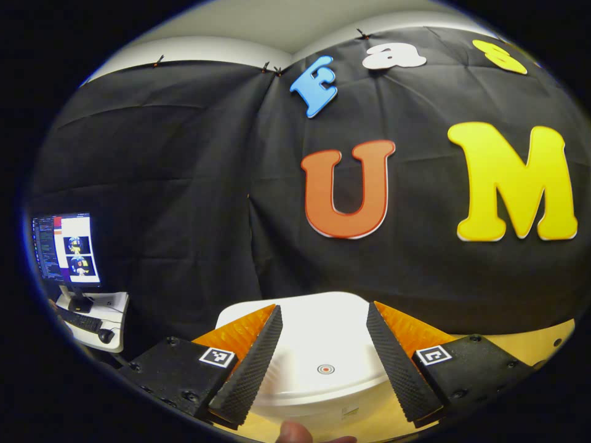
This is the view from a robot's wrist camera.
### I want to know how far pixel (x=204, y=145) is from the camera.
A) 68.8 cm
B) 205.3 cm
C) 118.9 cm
A)

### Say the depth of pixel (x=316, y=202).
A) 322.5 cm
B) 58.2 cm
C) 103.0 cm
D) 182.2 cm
B)

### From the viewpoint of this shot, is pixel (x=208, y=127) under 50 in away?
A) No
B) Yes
B)

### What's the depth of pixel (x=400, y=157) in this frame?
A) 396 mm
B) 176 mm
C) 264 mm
A)

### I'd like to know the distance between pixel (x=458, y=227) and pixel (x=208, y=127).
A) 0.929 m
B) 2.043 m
A)

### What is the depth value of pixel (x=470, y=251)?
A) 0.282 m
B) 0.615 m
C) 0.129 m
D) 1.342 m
A)

